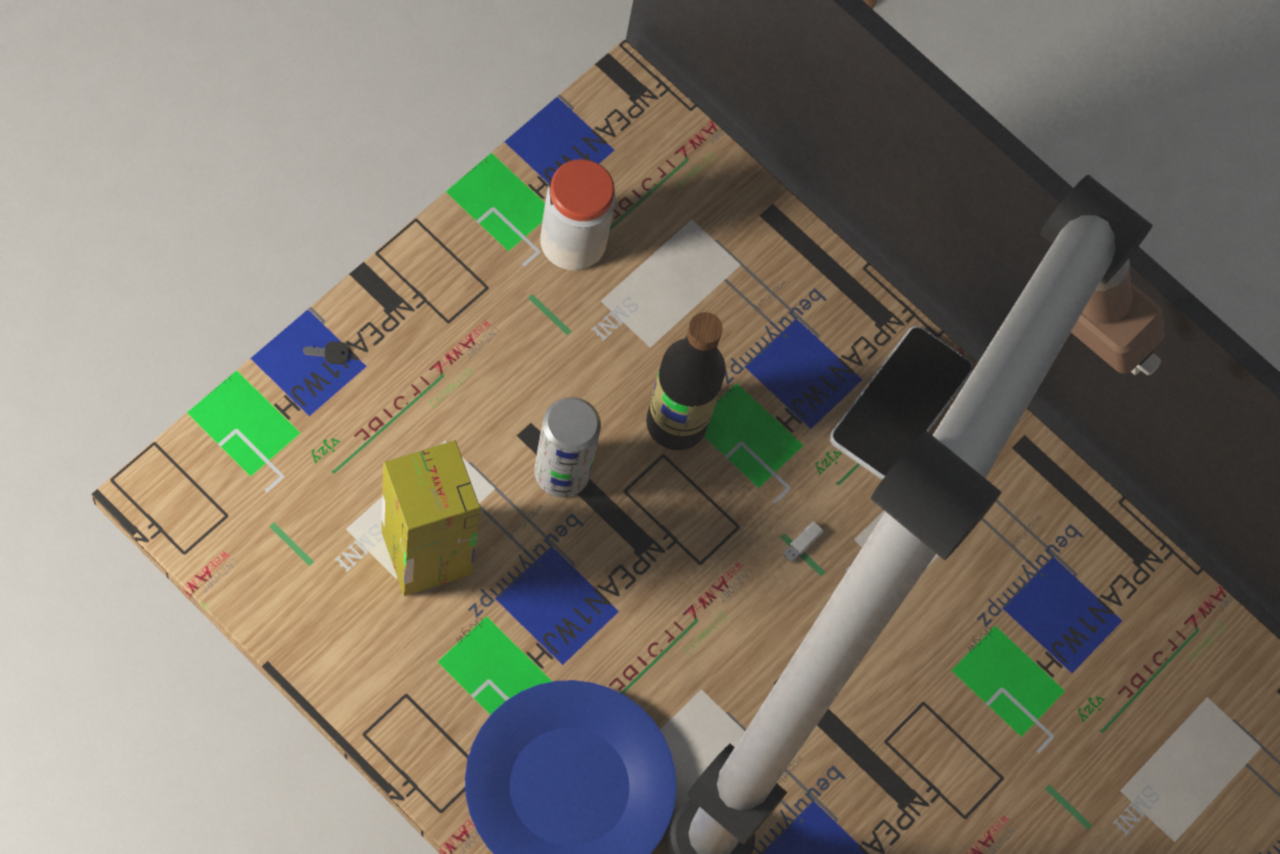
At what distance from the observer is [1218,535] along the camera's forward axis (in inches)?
100.95

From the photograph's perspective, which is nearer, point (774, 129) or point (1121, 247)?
point (1121, 247)

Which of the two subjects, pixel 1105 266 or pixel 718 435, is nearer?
pixel 1105 266

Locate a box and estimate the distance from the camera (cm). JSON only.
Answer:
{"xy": [429, 517], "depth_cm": 233.2}

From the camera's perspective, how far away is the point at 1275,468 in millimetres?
2399

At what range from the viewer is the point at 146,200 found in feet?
11.44

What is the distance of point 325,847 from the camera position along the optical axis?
320.8cm

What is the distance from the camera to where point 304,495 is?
8.299 ft

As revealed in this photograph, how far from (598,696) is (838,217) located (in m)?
0.57

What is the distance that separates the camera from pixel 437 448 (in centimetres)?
235.6

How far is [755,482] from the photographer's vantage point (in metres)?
2.58

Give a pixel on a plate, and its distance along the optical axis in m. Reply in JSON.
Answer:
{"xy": [570, 774], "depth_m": 2.454}

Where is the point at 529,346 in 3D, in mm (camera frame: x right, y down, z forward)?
(-107, -78, 2607)

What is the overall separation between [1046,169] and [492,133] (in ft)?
4.38

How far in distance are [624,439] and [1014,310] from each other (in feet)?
2.33

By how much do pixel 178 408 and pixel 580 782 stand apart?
113.1 cm

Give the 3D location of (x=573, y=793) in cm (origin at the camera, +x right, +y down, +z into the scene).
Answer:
(-6.1, 33.5, 244.8)

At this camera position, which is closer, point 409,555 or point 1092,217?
point 1092,217

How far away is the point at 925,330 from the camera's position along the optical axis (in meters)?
2.65
